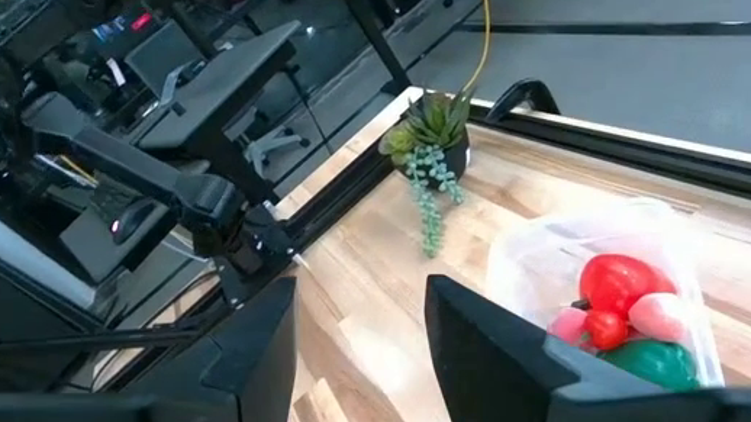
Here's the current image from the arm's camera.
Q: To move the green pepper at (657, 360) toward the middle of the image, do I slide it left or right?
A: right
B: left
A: B
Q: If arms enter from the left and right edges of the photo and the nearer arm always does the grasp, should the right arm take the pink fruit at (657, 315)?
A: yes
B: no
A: A
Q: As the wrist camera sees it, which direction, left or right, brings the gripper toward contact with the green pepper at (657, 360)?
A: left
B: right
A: B
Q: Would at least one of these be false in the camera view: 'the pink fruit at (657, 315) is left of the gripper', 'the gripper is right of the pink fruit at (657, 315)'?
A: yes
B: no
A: A
